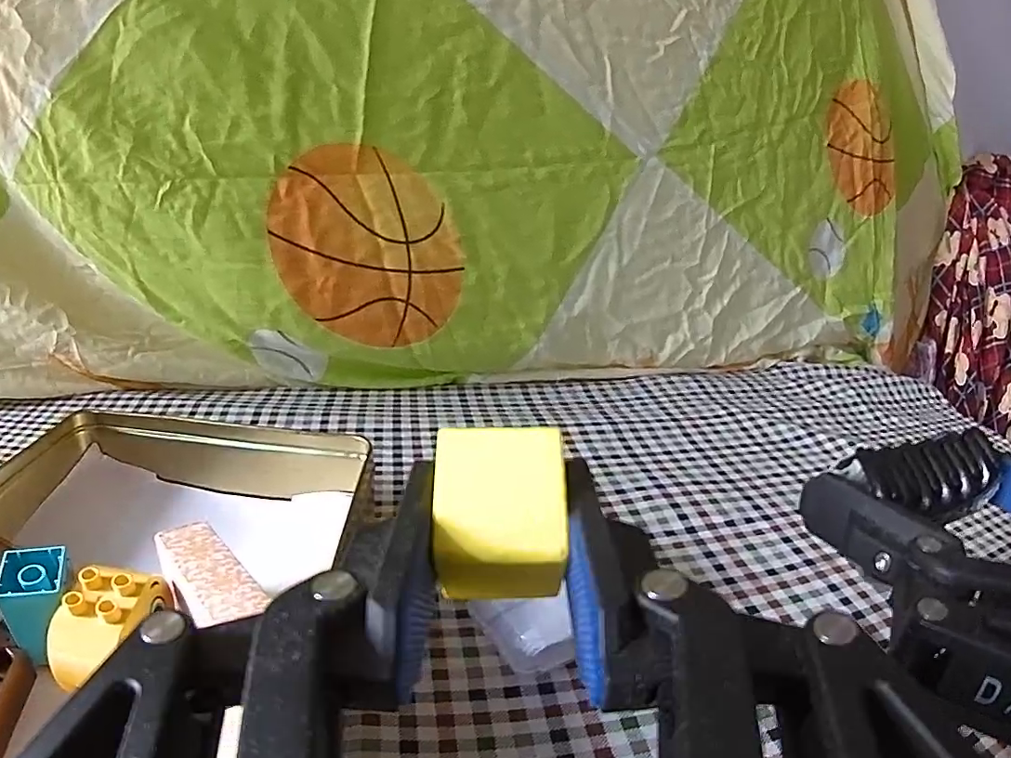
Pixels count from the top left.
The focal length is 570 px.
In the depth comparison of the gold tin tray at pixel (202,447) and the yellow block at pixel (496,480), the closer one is the yellow block.
